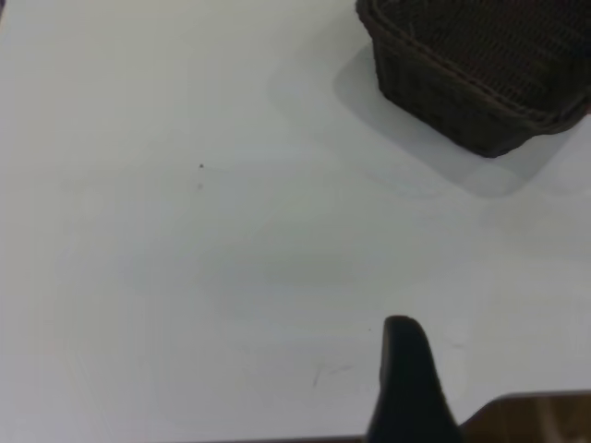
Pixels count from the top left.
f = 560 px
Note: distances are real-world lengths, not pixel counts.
Compute the norm of the vector from the spot at column 358, row 276 to the spot at column 204, row 29.
approximately 12.1 in

Between the spot at column 358, row 276 and the spot at column 204, row 29, which is nearer the lens?
the spot at column 358, row 276

Find the depth of the spot at column 259, row 29.
approximately 22.8 in

The spot at column 67, row 215 is it farther from camera than the spot at column 536, row 403? Yes or no?
yes

Camera distance of the spot at column 162, row 260?
approximately 18.1 in

How far does the spot at column 67, row 215 sit from the spot at column 536, row 403?
approximately 15.6 in

Give me the depth of the spot at column 247, row 162.
approximately 19.8 in

So how far is the spot at column 162, row 260 from the spot at column 259, row 29?
approximately 10.5 in

